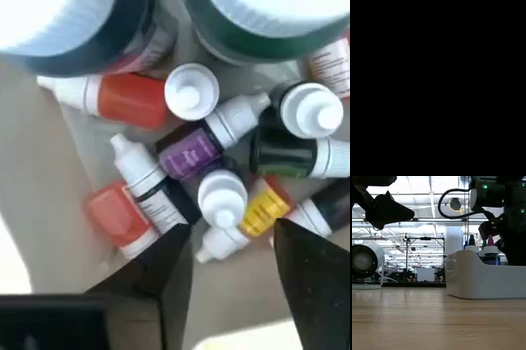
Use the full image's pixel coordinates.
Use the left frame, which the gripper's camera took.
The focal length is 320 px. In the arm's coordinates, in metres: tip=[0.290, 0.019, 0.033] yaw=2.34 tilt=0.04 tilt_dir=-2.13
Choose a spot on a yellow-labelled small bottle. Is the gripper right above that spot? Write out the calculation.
Yellow-labelled small bottle: at (261, 211)
Going straight down, the gripper lands at: (235, 230)
Error right in the picture ≈ 0.012 m
Error up in the picture ≈ -0.001 m
Picture right, in the arm's axes = (cos(yaw), sin(yaw)) = (cos(2.34), sin(2.34)) = (-0.696, 0.718)
Picture up, in the arm's axes = (-sin(yaw), cos(yaw)) = (-0.718, -0.696)
Move = error right * picture right + error up * picture up = 0.012 * (-0.696, 0.718) + (-0.001) * (-0.718, -0.696) = (-0.008, 0.009) m
Target = tip + move = (0.290, 0.019) + (-0.008, 0.009) = (0.282, 0.028) m
Distance to move = sqrt((-0.008)^2 + 0.009^2) = 0.012 m
Lined up (within 0.02 m)? 0.012 < 0.02, so yes
